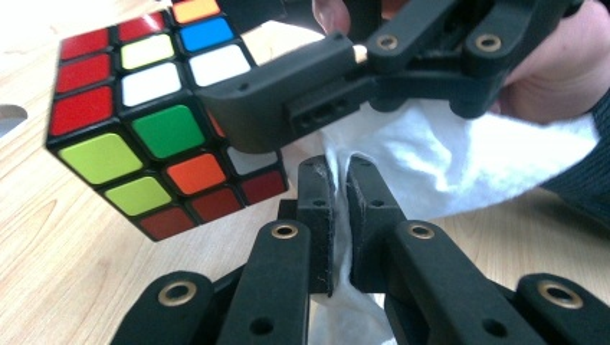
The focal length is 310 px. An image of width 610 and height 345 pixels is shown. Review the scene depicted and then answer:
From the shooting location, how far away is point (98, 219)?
0.212 metres

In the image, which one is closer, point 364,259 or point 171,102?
point 171,102

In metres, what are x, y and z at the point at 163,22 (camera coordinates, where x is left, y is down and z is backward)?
(0.040, -0.043, -0.088)

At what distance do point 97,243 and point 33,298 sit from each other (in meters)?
0.041

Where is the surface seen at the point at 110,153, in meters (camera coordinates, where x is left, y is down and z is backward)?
(0.044, -0.004, -0.070)

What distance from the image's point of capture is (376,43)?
6.6 cm

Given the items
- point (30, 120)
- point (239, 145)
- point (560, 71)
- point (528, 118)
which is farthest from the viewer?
point (30, 120)

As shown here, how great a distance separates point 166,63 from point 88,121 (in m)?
0.022

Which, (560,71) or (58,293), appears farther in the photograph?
(58,293)

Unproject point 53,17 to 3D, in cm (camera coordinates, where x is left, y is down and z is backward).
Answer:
(30.2, -18.6, -37.3)

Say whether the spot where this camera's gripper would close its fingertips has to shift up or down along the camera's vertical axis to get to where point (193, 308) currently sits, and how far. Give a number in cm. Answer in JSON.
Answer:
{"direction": "down", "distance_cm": 2.0}

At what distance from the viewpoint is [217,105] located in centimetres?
6.7

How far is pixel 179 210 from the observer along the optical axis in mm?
93

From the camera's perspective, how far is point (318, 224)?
0.089 metres

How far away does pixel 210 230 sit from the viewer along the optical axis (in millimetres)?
213

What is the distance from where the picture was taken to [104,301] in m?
0.181

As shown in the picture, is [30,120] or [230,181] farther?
[30,120]

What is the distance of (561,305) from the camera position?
0.061m

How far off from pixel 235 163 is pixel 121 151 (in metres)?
0.028

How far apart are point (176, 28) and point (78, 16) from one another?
400 mm

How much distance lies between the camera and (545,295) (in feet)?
0.207

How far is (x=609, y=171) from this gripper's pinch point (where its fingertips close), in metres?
0.150

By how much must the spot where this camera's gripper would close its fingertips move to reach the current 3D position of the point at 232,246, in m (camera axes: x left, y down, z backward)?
(0.058, 0.041, -0.093)

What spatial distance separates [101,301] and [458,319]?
7.82 inches

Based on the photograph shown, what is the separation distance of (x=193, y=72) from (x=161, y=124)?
1.4cm

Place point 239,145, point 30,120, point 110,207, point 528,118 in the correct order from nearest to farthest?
point 239,145
point 528,118
point 110,207
point 30,120

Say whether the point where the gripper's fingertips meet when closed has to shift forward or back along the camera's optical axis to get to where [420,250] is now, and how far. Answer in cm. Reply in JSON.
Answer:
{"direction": "back", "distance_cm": 3.9}
